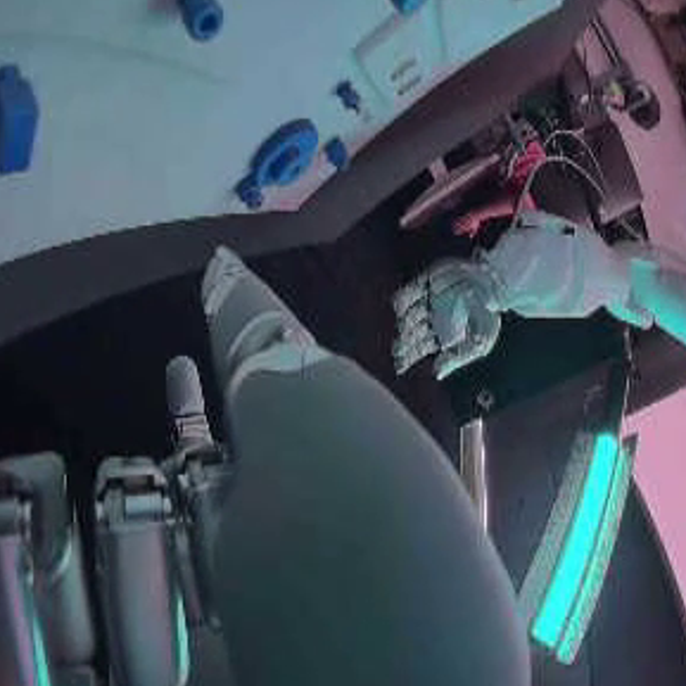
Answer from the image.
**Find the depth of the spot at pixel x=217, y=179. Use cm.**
The depth is 23.3cm.

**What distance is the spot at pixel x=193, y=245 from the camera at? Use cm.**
Maybe 31.3cm.

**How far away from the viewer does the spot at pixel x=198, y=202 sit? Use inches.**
9.6in, roughly.

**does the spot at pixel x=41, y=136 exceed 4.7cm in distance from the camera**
Yes.

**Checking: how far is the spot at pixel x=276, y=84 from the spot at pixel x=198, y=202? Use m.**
Straight line: 0.107m.

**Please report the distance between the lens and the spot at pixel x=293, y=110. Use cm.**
Roughly 22.0cm from the viewpoint.

